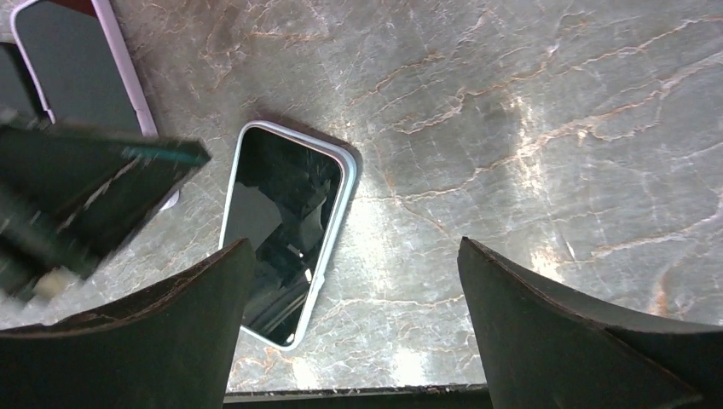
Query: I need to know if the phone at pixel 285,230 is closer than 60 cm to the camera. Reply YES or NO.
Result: YES
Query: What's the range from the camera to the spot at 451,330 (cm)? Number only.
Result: 24
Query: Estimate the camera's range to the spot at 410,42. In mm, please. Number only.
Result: 195
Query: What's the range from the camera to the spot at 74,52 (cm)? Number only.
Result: 24
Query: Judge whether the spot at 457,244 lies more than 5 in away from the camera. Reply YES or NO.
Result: YES
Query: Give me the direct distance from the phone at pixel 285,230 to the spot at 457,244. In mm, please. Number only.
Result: 111
